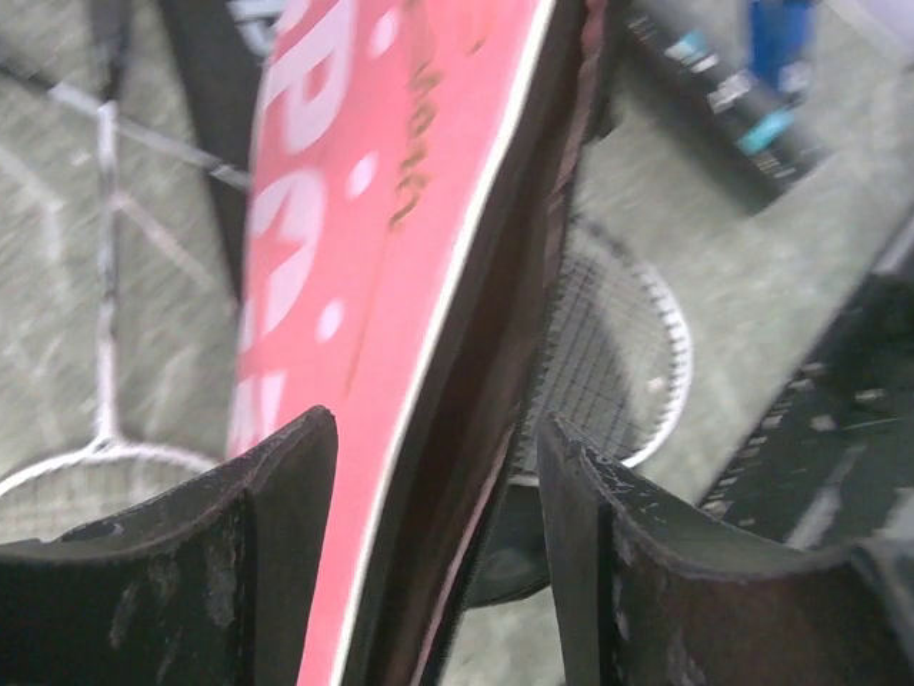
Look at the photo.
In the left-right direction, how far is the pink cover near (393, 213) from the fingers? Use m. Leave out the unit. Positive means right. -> -0.019
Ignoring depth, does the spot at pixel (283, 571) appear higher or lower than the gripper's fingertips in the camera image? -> lower
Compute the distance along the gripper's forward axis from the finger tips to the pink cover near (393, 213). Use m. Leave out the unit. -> 0.097
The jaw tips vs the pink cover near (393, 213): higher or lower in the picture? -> lower
